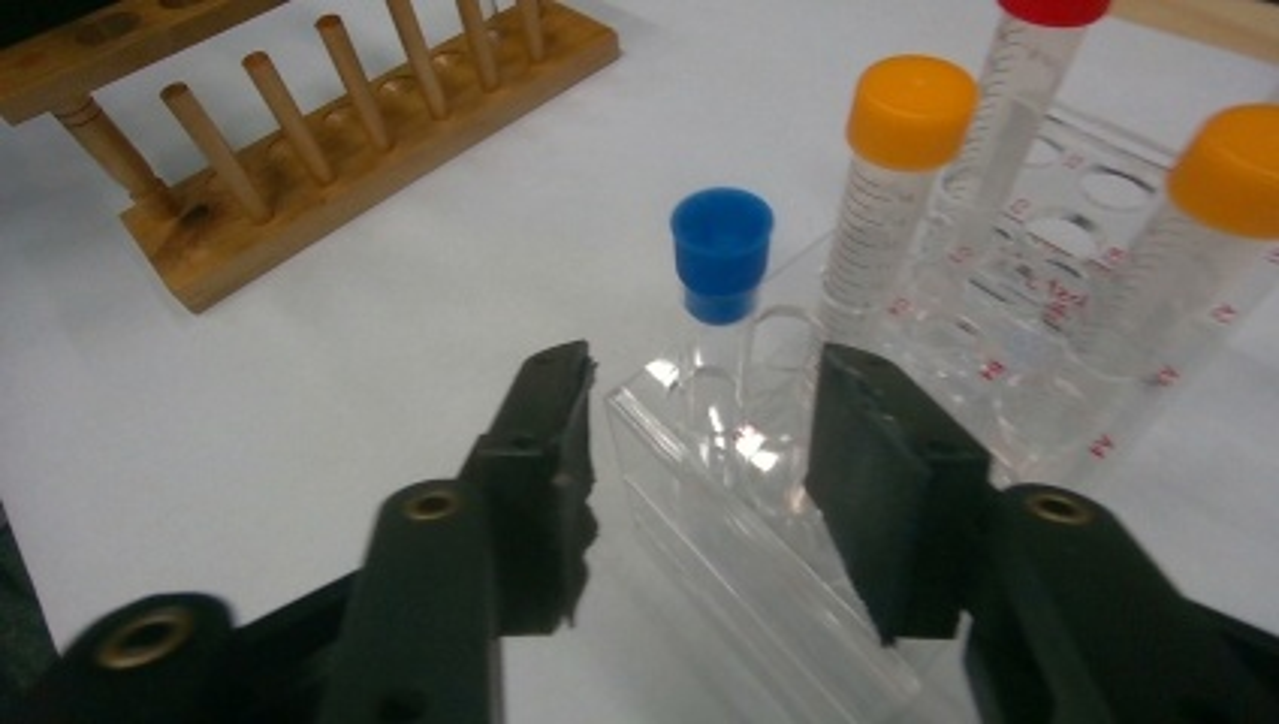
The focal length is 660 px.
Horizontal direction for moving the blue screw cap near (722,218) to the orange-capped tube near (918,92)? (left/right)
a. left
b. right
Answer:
b
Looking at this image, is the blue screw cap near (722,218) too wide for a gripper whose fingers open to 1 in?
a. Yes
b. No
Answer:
b
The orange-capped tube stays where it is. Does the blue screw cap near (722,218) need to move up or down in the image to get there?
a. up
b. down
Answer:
a
